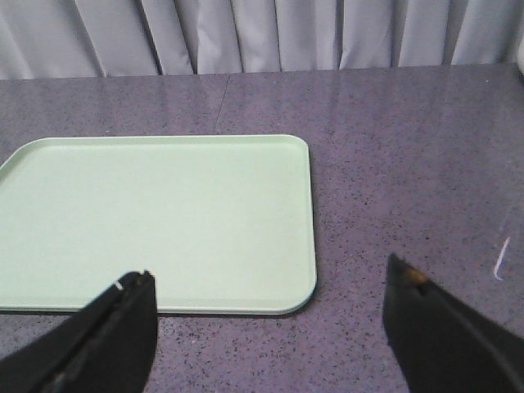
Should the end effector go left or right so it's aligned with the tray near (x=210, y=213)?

left

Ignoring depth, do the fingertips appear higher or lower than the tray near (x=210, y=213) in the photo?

lower

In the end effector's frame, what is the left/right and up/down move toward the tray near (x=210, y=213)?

5.7 cm to the left; 10.4 cm down

